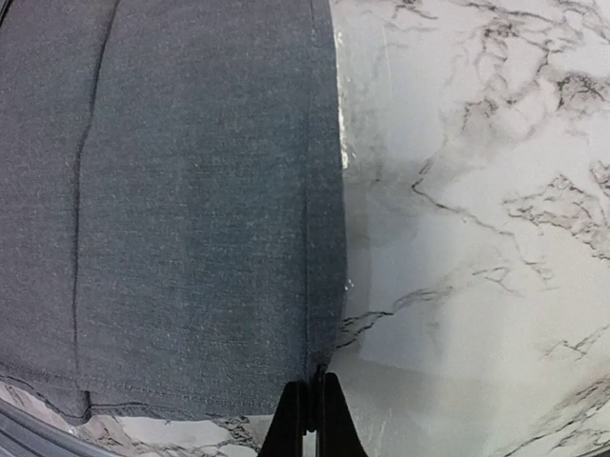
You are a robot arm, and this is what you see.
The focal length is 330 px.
Question: Quick one: depth of the surface at (13, 195) in inches?
Answer: 4.6 inches

Question: Ranking the surface at (325, 427) and the surface at (417, 439) by distance from the camera, which comes out farther?
Answer: the surface at (417, 439)

Question: Give me the range from the camera to the surface at (306, 437). Give it in inches.
Answer: 4.1 inches

Question: I need to know if the surface at (243, 235) is closer than 1.9 inches to the camera.
Answer: no

Question: Please determine how far apart the surface at (417, 439) and the surface at (228, 222) are. Give it in inches.
Answer: 4.2 inches

Question: Based on this photo, what's the distance between the surface at (163, 189) and the surface at (13, 195) in inches?
Answer: 3.6 inches

Question: Quick one: depth of the surface at (228, 222) in inches?
Answer: 4.0 inches

Question: What's the as-the-crow-flies distance from the surface at (325, 427) to the surface at (306, 437) in inches?
Answer: 2.0 inches

